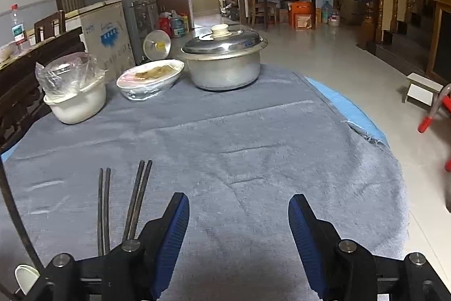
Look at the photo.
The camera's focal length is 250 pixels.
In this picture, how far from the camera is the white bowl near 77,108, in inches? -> The camera is 19.8 in from the white bowl near 77,108.
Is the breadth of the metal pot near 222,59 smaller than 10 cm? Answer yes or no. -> no
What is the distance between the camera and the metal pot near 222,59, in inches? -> About 20.5 in.
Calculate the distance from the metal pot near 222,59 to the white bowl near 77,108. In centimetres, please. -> I'd say 36.8 cm.
